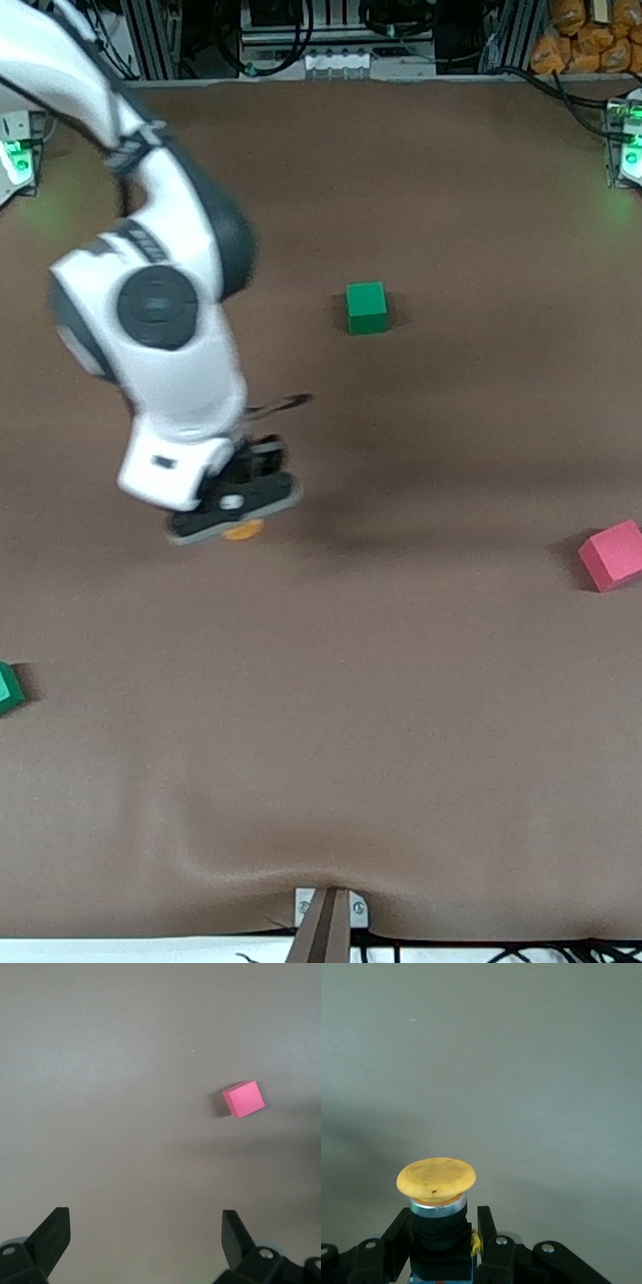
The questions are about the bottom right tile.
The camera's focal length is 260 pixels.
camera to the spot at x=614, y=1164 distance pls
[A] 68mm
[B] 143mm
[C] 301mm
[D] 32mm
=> [C] 301mm
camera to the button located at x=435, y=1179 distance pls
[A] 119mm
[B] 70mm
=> [A] 119mm
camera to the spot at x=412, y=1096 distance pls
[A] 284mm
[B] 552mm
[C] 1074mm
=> [A] 284mm
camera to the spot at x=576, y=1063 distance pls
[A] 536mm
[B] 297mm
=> [B] 297mm
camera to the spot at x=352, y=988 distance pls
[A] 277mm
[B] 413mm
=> [A] 277mm
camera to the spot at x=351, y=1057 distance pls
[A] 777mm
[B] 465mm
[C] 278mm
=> [C] 278mm
